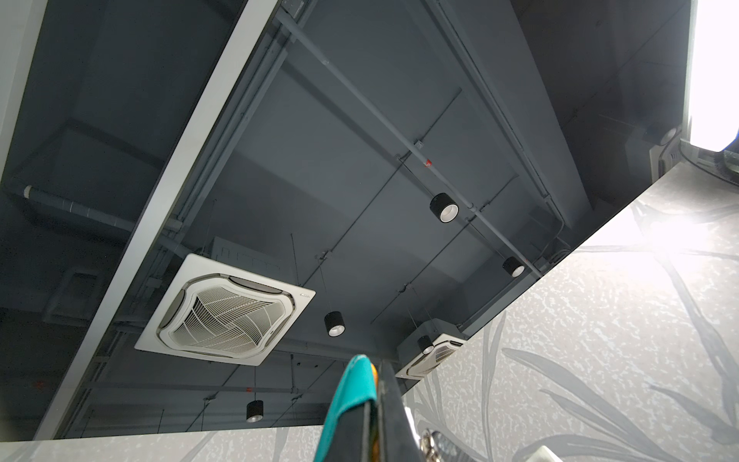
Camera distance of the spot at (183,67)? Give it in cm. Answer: 176.8
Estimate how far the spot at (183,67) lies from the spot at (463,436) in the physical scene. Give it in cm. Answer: 241.2
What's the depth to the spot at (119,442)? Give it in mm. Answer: 450
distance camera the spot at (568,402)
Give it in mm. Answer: 546
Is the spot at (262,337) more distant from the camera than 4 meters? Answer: no
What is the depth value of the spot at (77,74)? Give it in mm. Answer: 1576
